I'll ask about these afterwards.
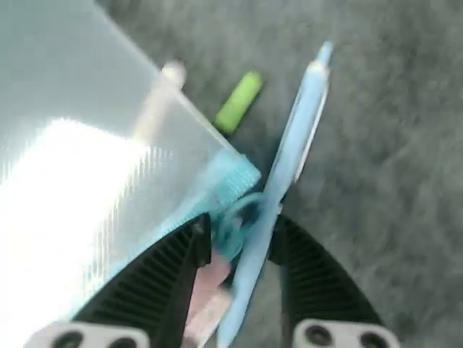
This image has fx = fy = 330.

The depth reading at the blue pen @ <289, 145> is 5.8 inches.
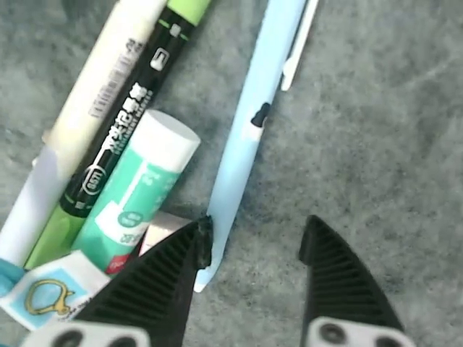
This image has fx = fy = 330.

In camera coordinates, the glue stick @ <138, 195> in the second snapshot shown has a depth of 4.0 inches.
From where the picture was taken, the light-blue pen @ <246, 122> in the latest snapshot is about 4.2 inches away.
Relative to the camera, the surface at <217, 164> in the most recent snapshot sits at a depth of 4.7 inches.
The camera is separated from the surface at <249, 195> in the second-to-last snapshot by 5.8 inches.
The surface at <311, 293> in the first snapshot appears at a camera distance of 3.5 inches.
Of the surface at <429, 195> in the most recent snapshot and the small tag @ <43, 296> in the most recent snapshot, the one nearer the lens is the small tag @ <43, 296> in the most recent snapshot.
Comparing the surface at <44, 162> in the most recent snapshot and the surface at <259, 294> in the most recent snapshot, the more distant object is the surface at <259, 294> in the most recent snapshot.
